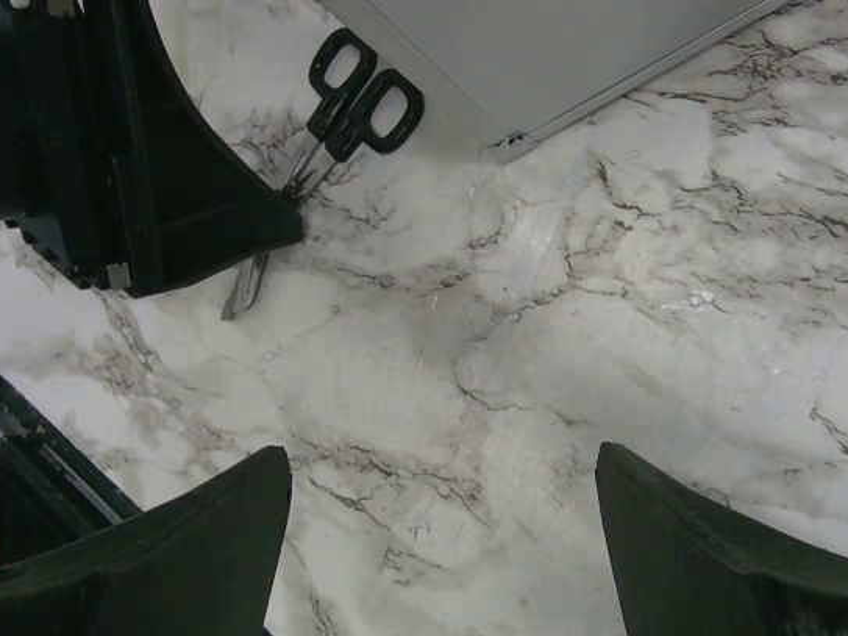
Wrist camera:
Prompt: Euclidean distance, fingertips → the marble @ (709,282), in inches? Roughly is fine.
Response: Approximately 5 inches.

